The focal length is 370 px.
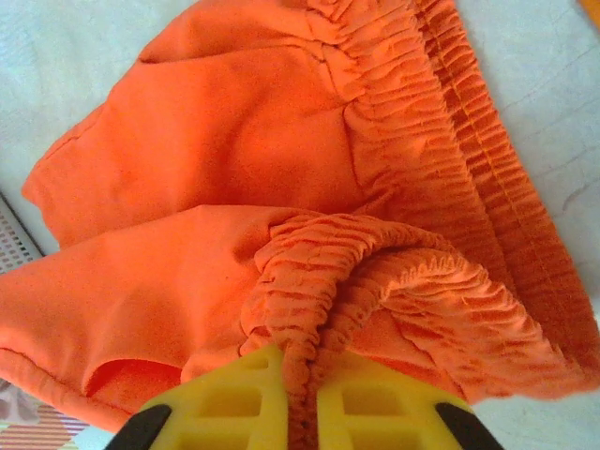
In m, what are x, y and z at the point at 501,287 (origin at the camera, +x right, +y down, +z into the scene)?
(0.064, 0.019, 0.113)

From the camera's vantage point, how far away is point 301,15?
5.89 inches

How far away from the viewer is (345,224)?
0.320 feet

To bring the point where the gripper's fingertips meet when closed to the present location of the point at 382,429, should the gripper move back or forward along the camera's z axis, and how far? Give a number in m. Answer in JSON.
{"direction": "back", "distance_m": 0.035}

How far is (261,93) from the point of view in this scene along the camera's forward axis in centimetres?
17.1

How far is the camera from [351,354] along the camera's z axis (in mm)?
82

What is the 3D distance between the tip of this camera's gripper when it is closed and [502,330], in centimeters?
7.4

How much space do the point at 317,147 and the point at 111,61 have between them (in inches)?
7.70

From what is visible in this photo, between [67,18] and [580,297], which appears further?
[67,18]

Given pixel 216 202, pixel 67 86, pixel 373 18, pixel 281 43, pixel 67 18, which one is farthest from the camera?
pixel 67 86

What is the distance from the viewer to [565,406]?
15.9cm

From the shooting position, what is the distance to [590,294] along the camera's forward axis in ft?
0.45

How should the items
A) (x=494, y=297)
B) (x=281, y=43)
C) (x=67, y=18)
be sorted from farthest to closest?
(x=67, y=18) → (x=281, y=43) → (x=494, y=297)

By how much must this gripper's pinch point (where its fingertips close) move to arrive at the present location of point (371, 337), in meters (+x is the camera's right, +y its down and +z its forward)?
(0.029, 0.009, 0.053)

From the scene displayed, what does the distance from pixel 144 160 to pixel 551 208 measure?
0.759ft

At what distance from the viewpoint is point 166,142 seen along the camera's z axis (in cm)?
20.8

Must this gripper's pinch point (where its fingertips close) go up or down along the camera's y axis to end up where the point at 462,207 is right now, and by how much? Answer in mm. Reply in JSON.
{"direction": "up", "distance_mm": 42}

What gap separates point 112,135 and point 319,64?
0.18 meters

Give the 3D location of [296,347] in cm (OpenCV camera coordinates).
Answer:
(0.0, 2.4, 7.4)

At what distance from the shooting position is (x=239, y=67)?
169mm

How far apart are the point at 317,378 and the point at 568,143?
0.12 metres

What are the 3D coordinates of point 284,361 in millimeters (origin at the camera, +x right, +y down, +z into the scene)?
(-2, 27, 74)

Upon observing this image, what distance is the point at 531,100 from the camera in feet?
0.41

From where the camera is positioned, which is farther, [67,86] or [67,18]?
[67,86]

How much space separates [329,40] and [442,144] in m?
0.06
